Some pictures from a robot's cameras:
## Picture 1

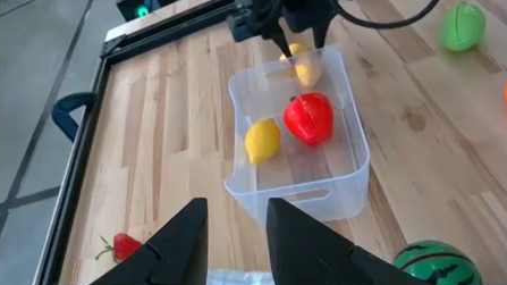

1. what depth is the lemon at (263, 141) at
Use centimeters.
46.8
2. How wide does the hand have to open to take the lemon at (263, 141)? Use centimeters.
4.8
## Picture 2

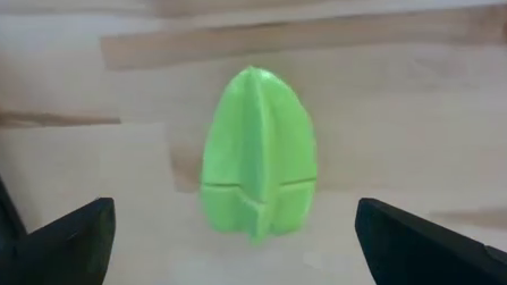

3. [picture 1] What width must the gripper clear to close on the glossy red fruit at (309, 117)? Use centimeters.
5.8
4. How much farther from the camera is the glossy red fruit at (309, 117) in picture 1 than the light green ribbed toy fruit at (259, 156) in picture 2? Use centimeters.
29.5
